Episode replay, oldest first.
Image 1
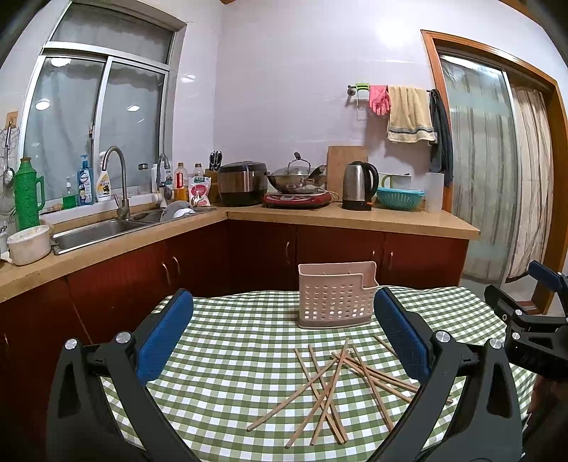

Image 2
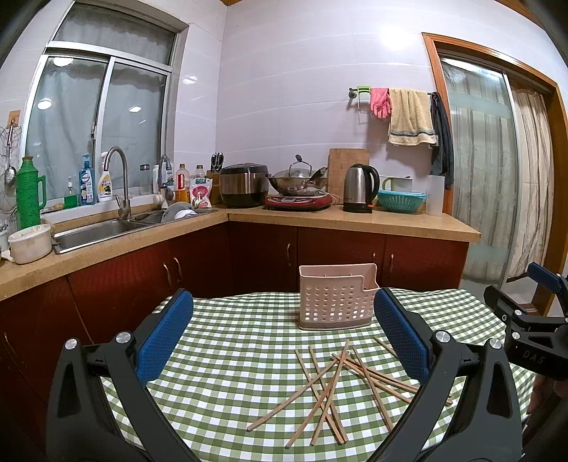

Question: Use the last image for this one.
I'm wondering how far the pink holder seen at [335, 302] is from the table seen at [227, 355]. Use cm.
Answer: About 25.7 cm apart.

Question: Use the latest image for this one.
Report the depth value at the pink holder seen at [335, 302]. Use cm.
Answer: Close to 45.2 cm.

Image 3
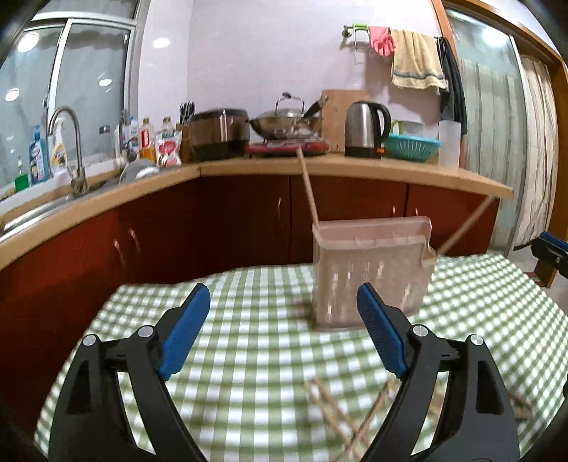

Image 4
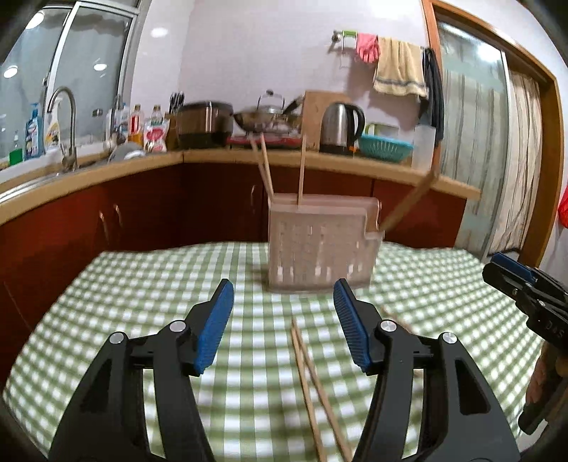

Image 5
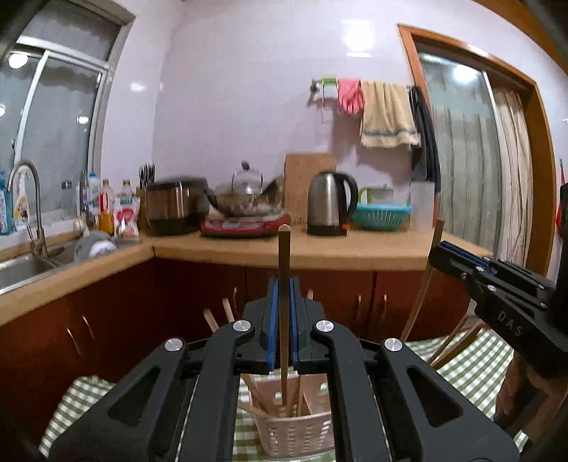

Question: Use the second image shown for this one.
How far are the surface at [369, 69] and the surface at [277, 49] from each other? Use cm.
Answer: It's about 71.5 cm.

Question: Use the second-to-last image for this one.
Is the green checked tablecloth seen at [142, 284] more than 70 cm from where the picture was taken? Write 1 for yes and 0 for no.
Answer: 0

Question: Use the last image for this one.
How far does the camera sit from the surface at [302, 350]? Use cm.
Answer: It's roughly 6.9 cm from the lens.

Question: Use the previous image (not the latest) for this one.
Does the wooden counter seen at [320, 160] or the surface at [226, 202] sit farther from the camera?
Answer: The surface at [226, 202] sits farther back.

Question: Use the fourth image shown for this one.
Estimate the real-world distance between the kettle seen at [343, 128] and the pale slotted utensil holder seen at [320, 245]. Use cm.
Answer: It comes to 65.4 cm.

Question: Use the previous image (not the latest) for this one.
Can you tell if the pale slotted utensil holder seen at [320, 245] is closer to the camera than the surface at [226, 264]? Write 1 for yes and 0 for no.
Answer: 1

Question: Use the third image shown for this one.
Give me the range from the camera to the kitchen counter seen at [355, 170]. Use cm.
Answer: Roughly 57.5 cm from the viewpoint.

